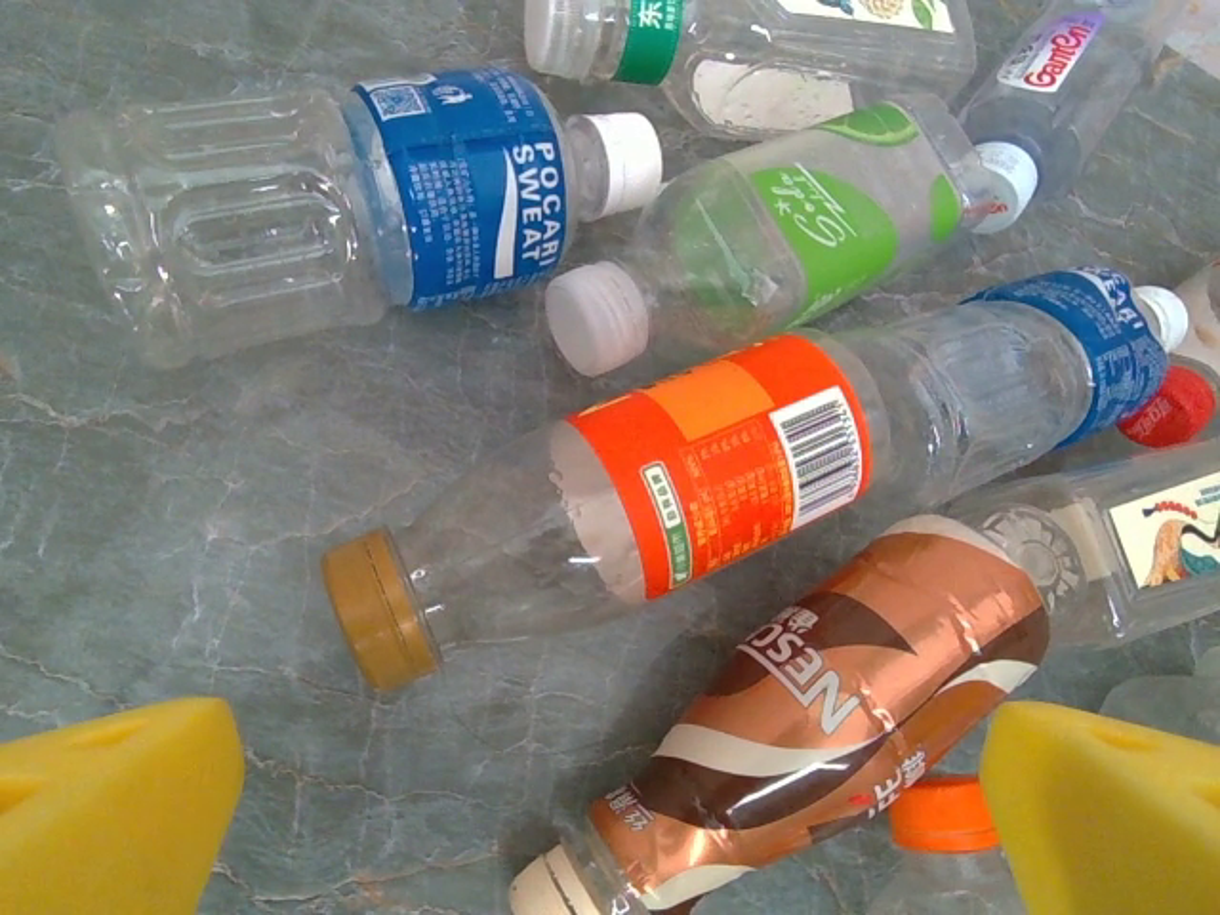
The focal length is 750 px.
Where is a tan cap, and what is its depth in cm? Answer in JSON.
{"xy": [378, 618], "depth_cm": 17.6}
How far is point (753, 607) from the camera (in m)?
0.251
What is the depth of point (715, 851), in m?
0.188
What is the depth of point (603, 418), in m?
0.200
